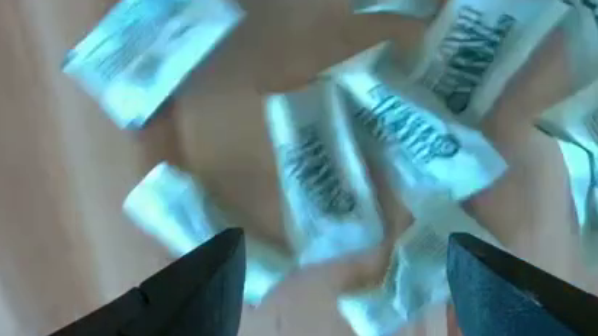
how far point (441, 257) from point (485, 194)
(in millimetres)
26
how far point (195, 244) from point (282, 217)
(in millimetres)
33
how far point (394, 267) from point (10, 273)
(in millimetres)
150
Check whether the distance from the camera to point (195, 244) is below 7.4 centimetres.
No
